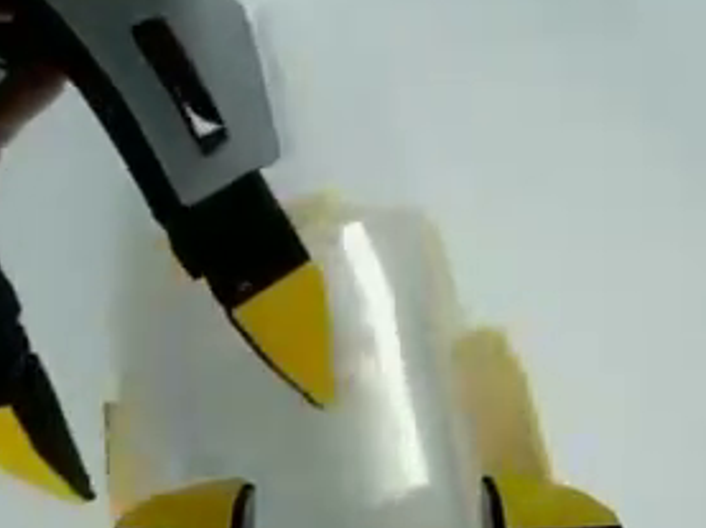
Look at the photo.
For the container seen at (304, 440) and the spot at pixel (342, 225), which is farther from the camera?
(A) the container seen at (304, 440)
(B) the spot at pixel (342, 225)
B
So which is further, the spot at pixel (699, 269) or the spot at pixel (676, 59)?
(A) the spot at pixel (699, 269)
(B) the spot at pixel (676, 59)
B
Find the depth of the spot at pixel (391, 154).
(A) 390 mm
(B) 272 mm
B
what is distance of the spot at pixel (345, 246) to the camera
(A) 1303 mm
(B) 436 mm
(C) 754 mm
(D) 252 mm
D
Estimate how far from the lens the spot at pixel (477, 258) is.
(A) 241 mm
(B) 513 mm
(C) 1089 mm
(D) 114 mm
A
In the actual world, the spot at pixel (676, 59) is how far from the container seen at (304, 440)?
(A) 313 mm
(B) 652 mm
(C) 1357 mm
A
Distance from the spot at pixel (477, 258) to the spot at pixel (391, 154)?
(A) 36 mm
(B) 73 mm
B
